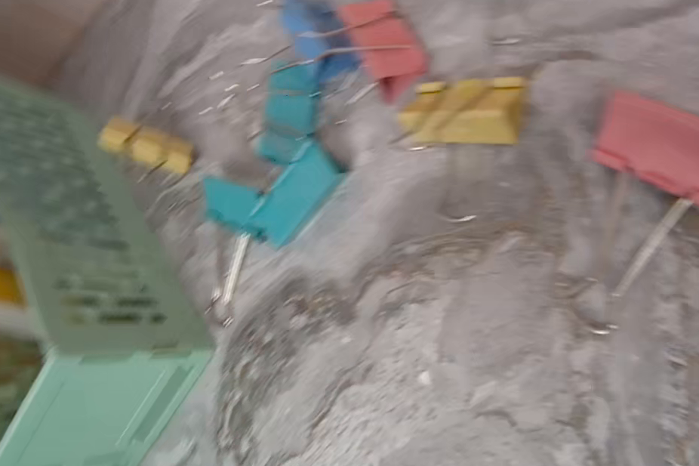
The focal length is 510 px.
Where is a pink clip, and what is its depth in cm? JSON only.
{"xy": [374, 20], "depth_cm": 25.5}
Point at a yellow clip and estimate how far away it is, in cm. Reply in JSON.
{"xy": [469, 112], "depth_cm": 21.8}
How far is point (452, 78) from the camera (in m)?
0.242
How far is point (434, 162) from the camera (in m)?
0.241
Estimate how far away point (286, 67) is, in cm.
27.5
